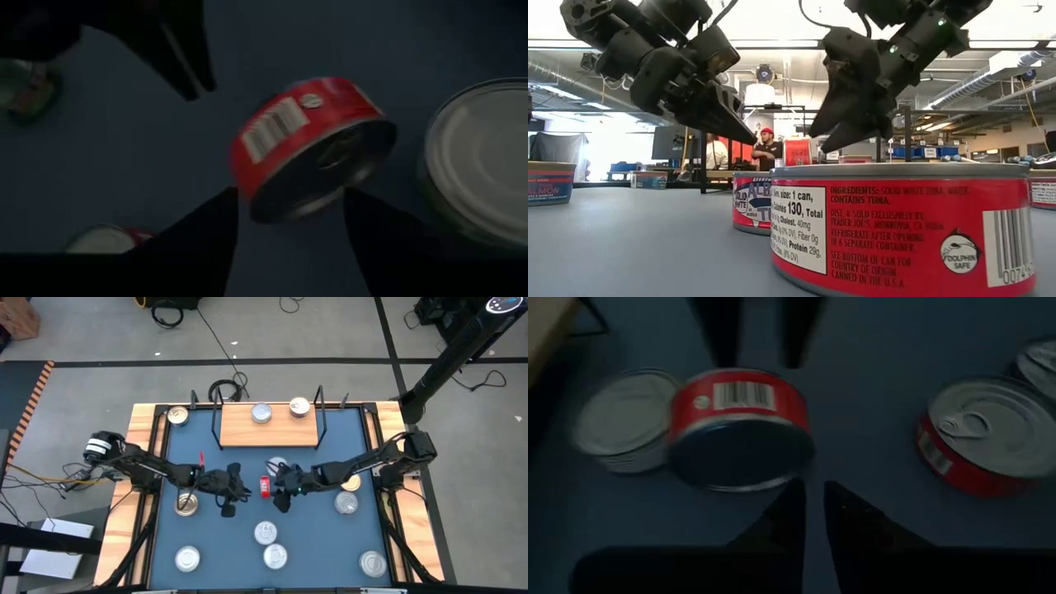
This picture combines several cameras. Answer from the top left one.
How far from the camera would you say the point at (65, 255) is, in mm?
35 mm
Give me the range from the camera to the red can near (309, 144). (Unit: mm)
103 mm
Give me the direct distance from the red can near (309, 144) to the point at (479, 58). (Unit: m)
0.161 m
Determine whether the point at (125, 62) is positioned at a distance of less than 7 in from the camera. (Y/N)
N
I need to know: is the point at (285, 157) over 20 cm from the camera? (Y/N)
N
